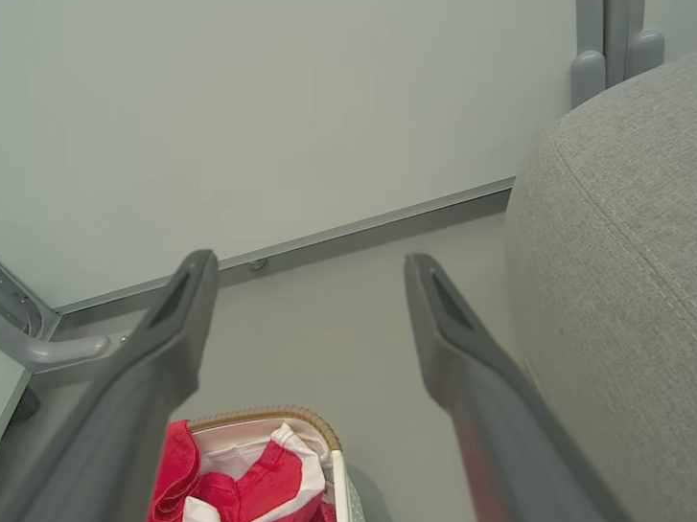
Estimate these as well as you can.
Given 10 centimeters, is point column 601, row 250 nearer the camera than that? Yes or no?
No.

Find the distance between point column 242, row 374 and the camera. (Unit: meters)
Roughly 0.705 meters.

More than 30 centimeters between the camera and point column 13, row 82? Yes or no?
Yes.

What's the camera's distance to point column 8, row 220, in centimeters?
Roughly 68.9 centimeters.

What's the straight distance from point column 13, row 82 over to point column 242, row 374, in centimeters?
Roughly 50.9 centimeters.

